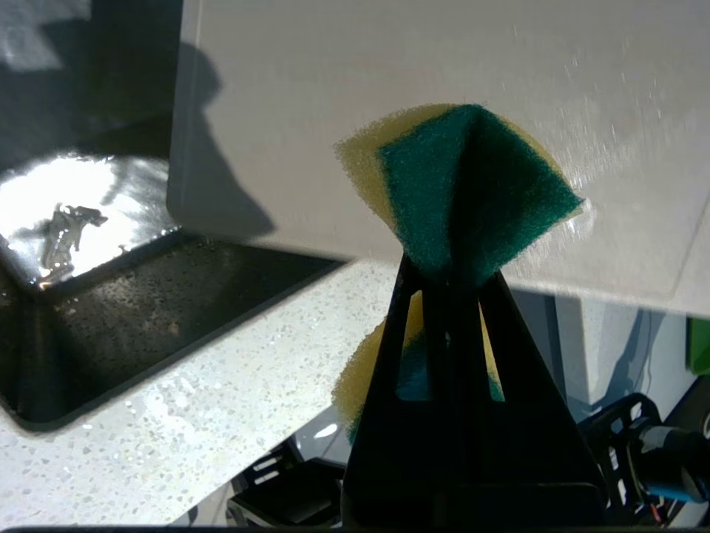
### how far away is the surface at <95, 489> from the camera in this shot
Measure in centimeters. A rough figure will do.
30 centimeters

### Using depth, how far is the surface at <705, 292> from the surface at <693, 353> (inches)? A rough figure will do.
25 inches

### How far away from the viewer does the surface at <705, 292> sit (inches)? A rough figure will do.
12 inches

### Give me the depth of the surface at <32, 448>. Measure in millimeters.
276 millimeters

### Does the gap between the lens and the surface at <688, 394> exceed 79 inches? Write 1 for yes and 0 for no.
0

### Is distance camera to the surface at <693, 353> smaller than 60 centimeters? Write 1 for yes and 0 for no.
0

